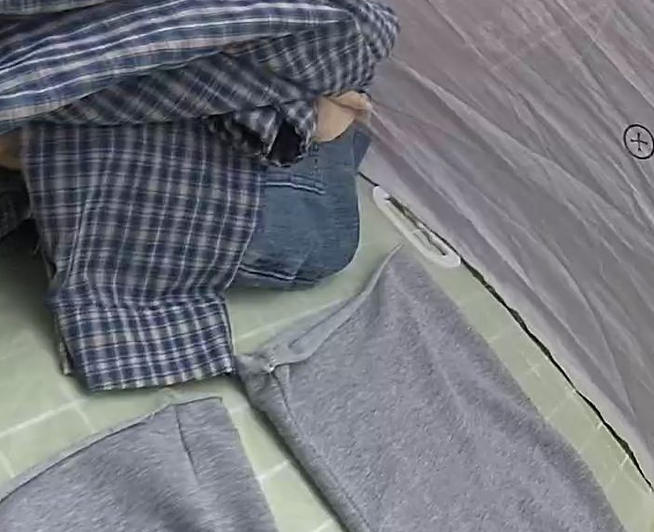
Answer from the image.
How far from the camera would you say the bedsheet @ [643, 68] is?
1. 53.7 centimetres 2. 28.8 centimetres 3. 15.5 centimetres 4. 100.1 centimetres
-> 1.
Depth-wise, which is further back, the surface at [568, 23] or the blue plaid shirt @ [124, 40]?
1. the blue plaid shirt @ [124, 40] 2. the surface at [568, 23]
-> 2.
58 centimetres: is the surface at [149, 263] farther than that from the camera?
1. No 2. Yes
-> 1.
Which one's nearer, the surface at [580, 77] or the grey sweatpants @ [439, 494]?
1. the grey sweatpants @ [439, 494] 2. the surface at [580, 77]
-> 1.
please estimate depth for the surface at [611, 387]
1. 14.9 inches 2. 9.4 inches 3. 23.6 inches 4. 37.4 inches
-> 3.
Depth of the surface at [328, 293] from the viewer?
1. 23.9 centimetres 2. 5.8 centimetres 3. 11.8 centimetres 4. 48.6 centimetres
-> 4.
